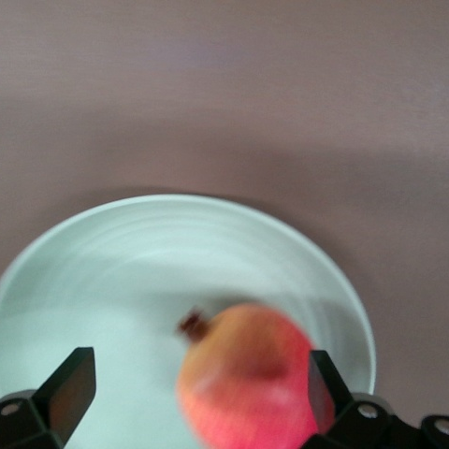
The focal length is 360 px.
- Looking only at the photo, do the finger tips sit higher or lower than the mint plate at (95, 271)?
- lower
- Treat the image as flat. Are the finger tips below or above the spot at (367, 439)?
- above
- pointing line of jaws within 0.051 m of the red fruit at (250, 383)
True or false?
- true
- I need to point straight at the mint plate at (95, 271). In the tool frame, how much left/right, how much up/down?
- left by 0.067 m; up by 0.027 m
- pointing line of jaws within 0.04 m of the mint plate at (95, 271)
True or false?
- false
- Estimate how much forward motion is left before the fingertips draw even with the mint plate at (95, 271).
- approximately 0.054 m
